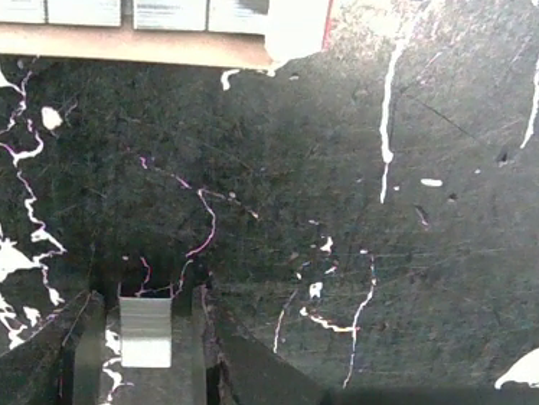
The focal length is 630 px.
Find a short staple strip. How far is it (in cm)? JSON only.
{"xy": [147, 332], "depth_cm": 15.2}
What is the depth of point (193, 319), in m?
0.151
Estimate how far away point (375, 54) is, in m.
0.115
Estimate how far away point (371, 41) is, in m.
0.114
